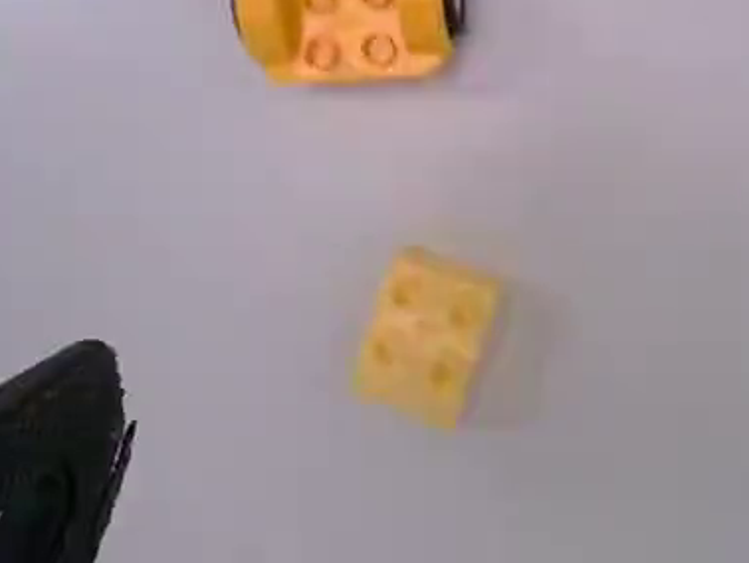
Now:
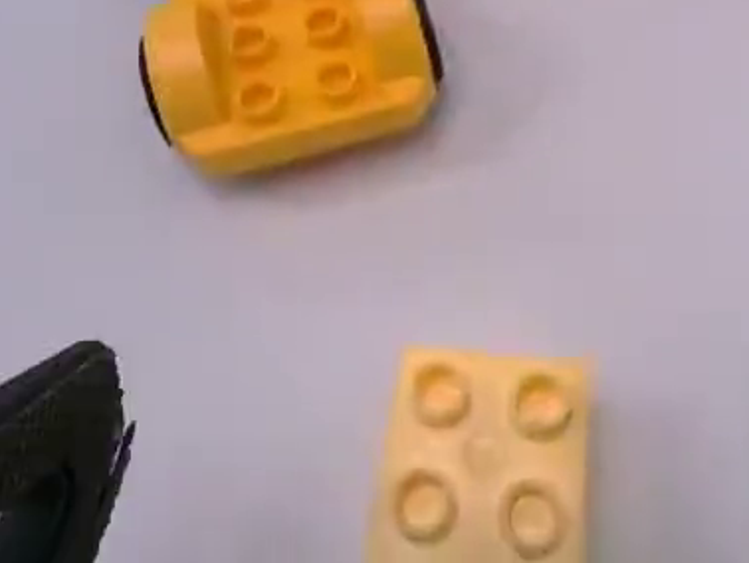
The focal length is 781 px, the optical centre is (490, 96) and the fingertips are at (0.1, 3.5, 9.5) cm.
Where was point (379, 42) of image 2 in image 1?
[410, 22]
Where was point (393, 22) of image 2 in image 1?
[422, 5]
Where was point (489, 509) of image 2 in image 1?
[423, 357]
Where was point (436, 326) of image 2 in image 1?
[436, 224]
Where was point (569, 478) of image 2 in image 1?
[468, 349]
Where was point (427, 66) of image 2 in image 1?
[445, 40]
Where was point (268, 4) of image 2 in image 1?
out of view
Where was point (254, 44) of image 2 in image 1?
out of view
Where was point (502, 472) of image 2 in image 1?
[434, 339]
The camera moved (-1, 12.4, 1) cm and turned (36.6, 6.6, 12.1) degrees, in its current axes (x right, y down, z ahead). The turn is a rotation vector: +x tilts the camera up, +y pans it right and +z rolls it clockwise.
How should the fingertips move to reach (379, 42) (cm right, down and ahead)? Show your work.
Match in image 1: (410, 22)
Lens distortion: small
With the camera's turn undone = (410, 22) rotated by (-36.6, -6.6, -12.1) degrees = (337, 605)
Parallax in y = 605 − 42 = 563 px
Pixels from centre = 605 − 96 = 509 px
Depth = (focal length × move down − pixels from centre × move ahead) / parallax = (781 × 12.4 − 509 × 1) / 563 = (9684.4 − 509) / 563 = 9175.4 / 563 = 16.3 cm
Right of the camera = (x − centre x) × depth / focal length = (379 − 490) × 16.3 / 781 = -2.3 cm
Down from the camera = (y − centre y) × depth / focal length = (42 − 96) × 16.3 / 781 = -1.1 cm
From the fingertips = (right, down, depth) − fingertips = (-2.3, -1.1, 16.3) − (0.1, 3.5, 9.5) = (-2.4, -4.6, 6.8) cm
Between the fingers? no
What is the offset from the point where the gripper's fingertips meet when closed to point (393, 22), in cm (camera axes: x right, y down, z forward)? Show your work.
Match in image 1: (422, 5)
Lens distortion: small
With the camera's turn undone = (422, 5) rotated by (-36.6, -6.6, -12.1) degrees = (349, 578)
Parallax in y = 578 − 22 = 556 px
Pixels from centre = 578 − 96 = 482 px
Depth = (focal length × move down − pixels from centre × move ahead) / parallax = (781 × 12.4 − 482 × 1) / 556 = (9684.4 − 482) / 556 = 9202.4 / 556 = 16.6 cm
Right of the camera = (x − centre x) × depth / focal length = (393 − 490) × 16.6 / 781 = -2.1 cm
Down from the camera = (y − centre y) × depth / focal length = (22 − 96) × 16.6 / 781 = -1.6 cm
From the fingertips = (right, down, depth) − fingertips = (-2.1, -1.6, 16.6) − (0.1, 3.5, 9.5) = (-2.2, -5.1, 7.1) cm
Between the fingers? no
